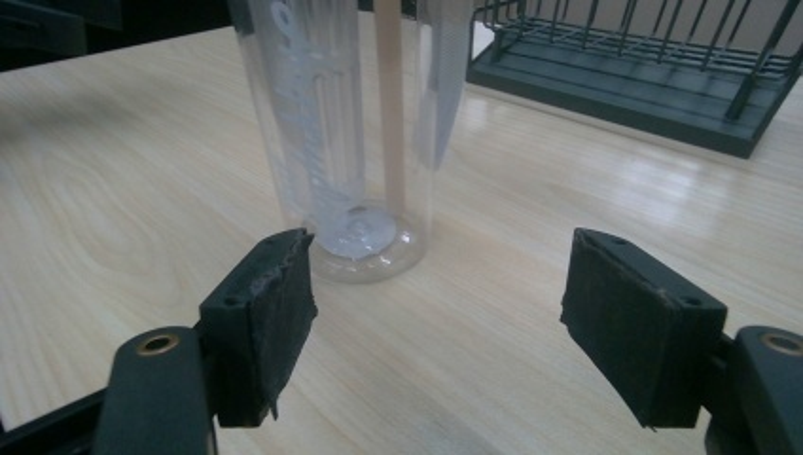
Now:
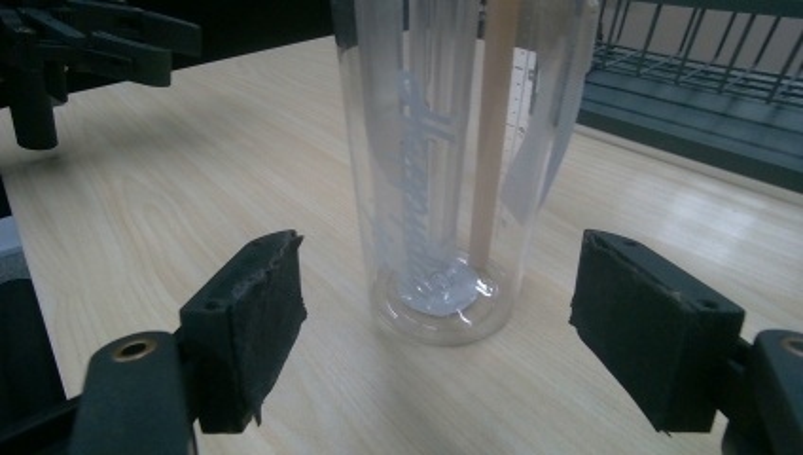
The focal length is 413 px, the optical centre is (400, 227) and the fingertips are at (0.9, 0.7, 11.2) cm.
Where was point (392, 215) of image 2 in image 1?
[298, 167]
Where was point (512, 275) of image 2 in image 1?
[422, 218]
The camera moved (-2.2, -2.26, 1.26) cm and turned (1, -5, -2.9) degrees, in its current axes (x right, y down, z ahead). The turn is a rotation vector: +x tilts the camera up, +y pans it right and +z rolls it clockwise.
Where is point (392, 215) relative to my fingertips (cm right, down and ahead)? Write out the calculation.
Same point in image 1: (298, 167)
Lens distortion: small
Without the rotation = (298, 167) rotated by (-1, 5, 2.9) degrees = (339, 171)
Disparity in x = 339 - 392 = -53 px
Pixels from centre = 339 - 400 = -61 px
Depth = (focal length · move right - pixels from centre · move ahead) / disparity = (413 · (-2.2) - (-61) · 1.26) / (-53) = (-908.6 - (-76.86)) / (-53) = -831.74 / (-53) = 15.7 cm
Right of the camera = (x - centre x) · depth / focal length = (392 - 400) · 15.7 / 413 = -0.3 cm
Down from the camera = (y - centre y) · depth / focal length = (215 - 227) · 15.7 / 413 = -0.5 cm
Offset = (right, down, depth) - fingertips = (-0.3, -0.5, 15.7) - (0.9, 0.7, 11.2) = (-1.2, -1.2, 4.5) cm
Between the fingers? no
